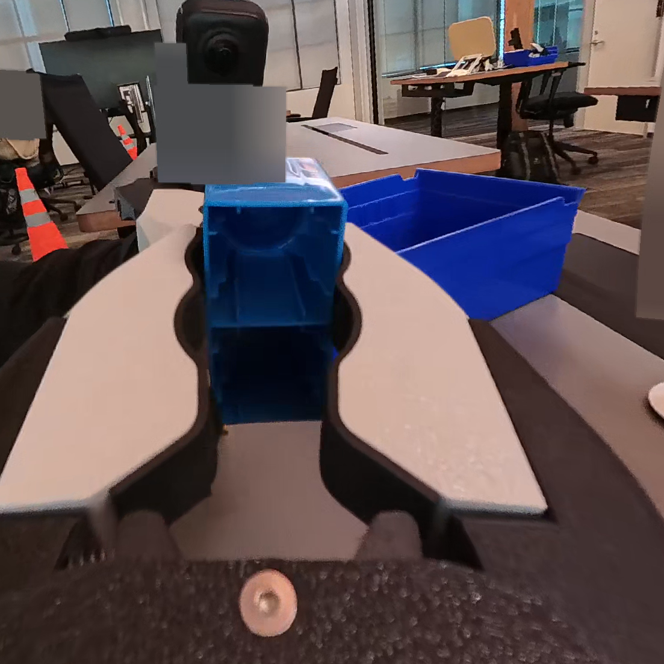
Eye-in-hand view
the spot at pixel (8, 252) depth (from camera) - 3.301 meters
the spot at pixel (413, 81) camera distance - 3.497 meters
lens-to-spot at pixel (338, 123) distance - 1.672 meters
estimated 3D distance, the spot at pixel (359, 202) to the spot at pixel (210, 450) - 0.531 meters
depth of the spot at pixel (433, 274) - 0.391 meters
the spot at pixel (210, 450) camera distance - 0.078 meters
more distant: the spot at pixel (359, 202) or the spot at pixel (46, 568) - the spot at pixel (359, 202)
